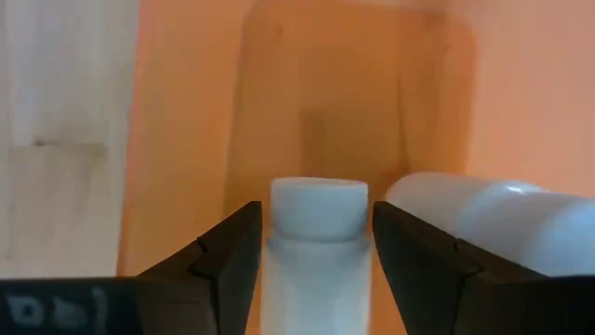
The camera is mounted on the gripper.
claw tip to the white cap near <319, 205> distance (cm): 1.1
